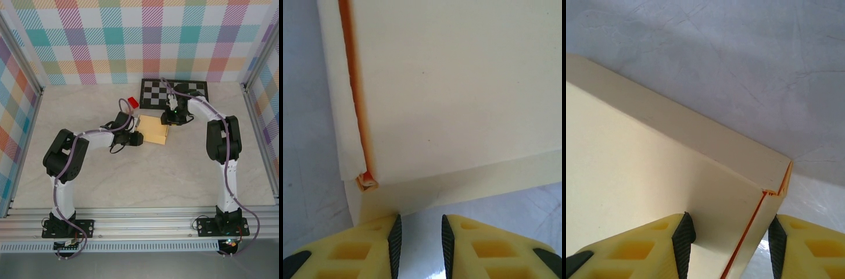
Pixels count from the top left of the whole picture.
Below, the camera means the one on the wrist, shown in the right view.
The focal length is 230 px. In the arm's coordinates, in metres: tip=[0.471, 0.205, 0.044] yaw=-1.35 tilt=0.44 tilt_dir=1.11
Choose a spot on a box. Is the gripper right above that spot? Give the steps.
Box: pixel (630, 174)
Where the gripper would land: (729, 226)
Gap right in the picture ≈ -0.042 m
Gap up in the picture ≈ 0.020 m
Picture right, in the arm's axes = (cos(yaw), sin(yaw)) = (cos(-1.35), sin(-1.35)) = (0.219, -0.976)
Picture up, in the arm's axes = (-sin(yaw), cos(yaw)) = (0.976, 0.219)
Move = gap right · picture right + gap up · picture up = -0.042 · (0.219, -0.976) + 0.020 · (0.976, 0.219) = (0.010, 0.045) m
New position = tip + move = (0.471, 0.205) + (0.010, 0.045) = (0.481, 0.250) m
Length of the move = √(0.010² + 0.045²) = 0.046 m
Lined up (within 0.02 m)? 0.046 ≥ 0.02, so no
